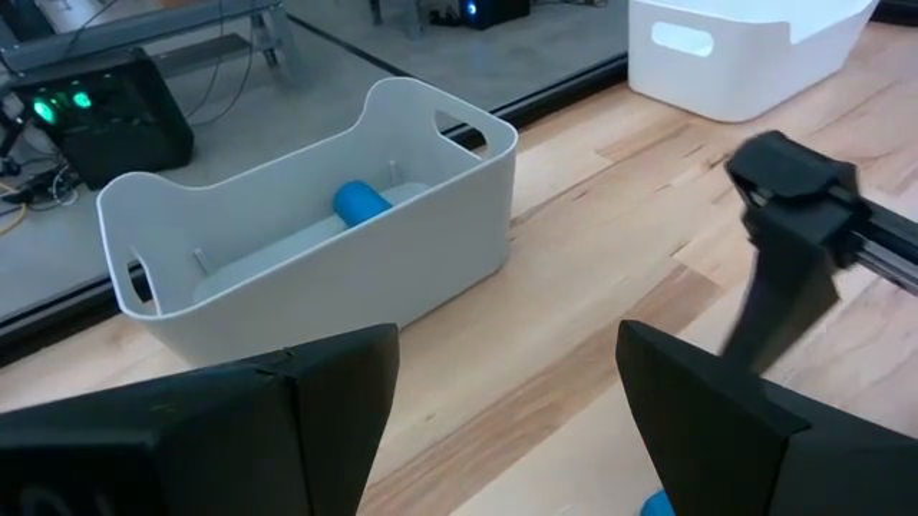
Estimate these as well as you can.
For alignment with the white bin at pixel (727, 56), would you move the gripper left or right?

right

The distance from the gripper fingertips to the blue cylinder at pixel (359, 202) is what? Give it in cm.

~22.9 cm

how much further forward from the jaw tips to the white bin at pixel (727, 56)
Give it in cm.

~29.0 cm

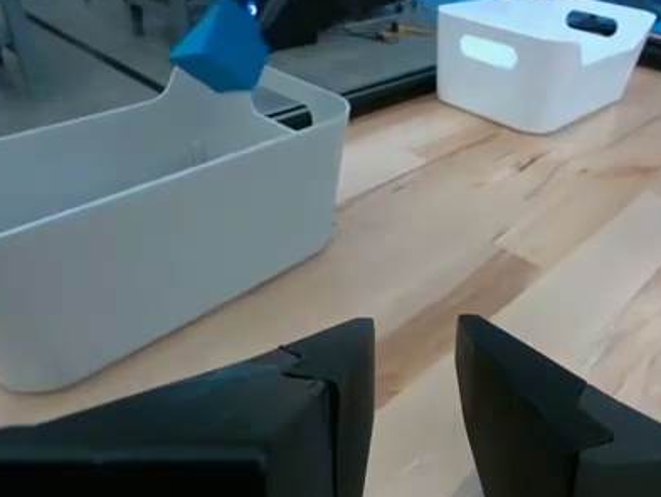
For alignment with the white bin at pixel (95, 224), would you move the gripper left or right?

left

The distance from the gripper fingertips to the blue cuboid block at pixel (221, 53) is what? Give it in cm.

~16.9 cm

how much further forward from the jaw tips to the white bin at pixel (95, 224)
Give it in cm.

~8.7 cm

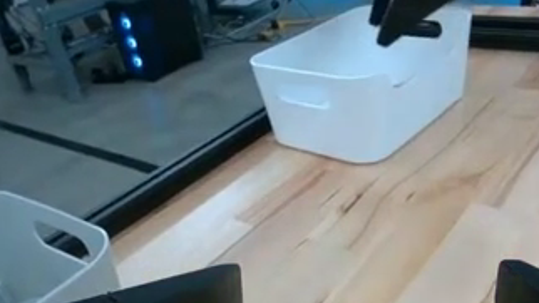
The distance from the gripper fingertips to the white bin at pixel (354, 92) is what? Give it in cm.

~33.3 cm

